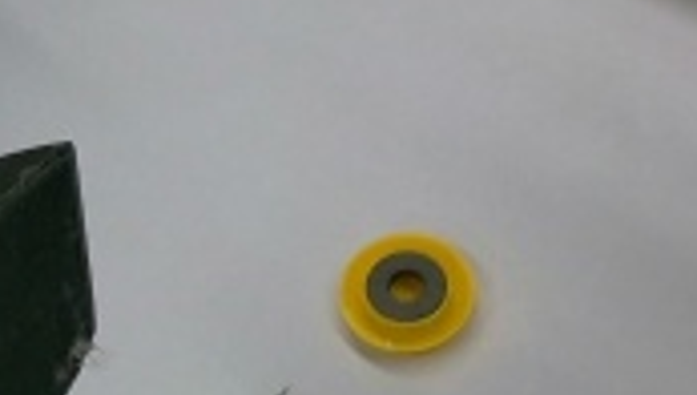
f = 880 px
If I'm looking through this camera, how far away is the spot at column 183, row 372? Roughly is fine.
19 cm

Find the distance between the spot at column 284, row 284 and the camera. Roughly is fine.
20 cm

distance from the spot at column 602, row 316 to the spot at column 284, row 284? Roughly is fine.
7 cm

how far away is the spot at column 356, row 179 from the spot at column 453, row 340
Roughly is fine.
5 cm

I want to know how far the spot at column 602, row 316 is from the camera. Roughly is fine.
19 cm

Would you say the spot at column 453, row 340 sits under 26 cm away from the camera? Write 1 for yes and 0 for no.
1

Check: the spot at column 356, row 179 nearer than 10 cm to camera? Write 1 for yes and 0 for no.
0

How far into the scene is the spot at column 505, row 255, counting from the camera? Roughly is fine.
20 cm

